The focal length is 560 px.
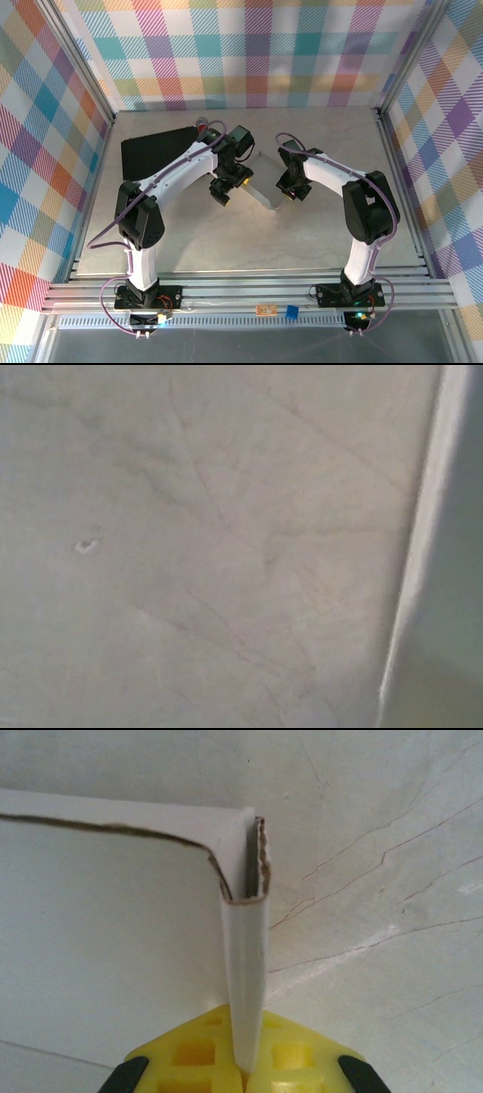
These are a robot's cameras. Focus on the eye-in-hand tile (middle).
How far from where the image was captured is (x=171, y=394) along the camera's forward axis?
19.2 centimetres

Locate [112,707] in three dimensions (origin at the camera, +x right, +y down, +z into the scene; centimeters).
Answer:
(-6.0, 7.4, 25.5)

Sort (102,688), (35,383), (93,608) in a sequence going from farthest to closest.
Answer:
1. (102,688)
2. (93,608)
3. (35,383)

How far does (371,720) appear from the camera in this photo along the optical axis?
0.284 metres

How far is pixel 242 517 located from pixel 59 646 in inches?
3.76

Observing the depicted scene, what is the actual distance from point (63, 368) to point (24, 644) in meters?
0.115

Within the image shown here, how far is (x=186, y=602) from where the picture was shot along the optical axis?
0.233 meters

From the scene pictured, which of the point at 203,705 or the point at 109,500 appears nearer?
the point at 109,500

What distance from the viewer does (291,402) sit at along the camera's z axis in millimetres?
200

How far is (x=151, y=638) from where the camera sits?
0.239 metres

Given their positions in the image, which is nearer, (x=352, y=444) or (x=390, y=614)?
(x=352, y=444)

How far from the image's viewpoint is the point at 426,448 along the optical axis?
216mm

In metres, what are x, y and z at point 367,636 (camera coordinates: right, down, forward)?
(0.057, 0.041, 0.257)

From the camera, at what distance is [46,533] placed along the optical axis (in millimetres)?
209

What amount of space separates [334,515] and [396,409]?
0.045 m

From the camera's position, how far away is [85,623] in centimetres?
23.1

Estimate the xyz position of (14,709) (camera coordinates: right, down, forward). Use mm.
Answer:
(-103, 74, 247)

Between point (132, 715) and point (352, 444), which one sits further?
point (132, 715)

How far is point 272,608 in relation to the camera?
241 millimetres

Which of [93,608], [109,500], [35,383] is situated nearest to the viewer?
[35,383]

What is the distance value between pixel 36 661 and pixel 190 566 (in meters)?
0.080

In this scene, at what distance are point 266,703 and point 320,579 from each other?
0.071m
